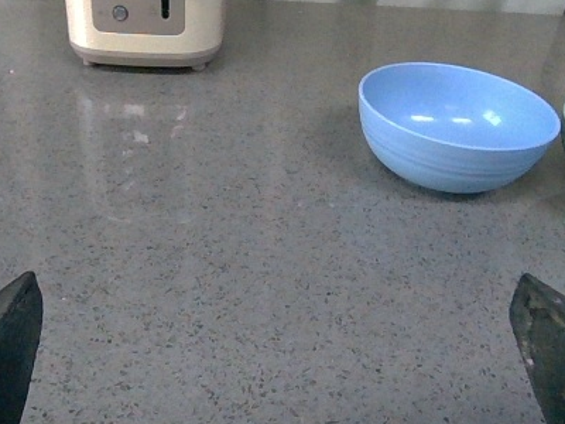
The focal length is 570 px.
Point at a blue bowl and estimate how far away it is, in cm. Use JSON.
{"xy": [452, 127], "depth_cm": 44.2}
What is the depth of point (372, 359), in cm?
27.3
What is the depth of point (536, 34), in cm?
70.5
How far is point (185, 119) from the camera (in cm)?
47.5
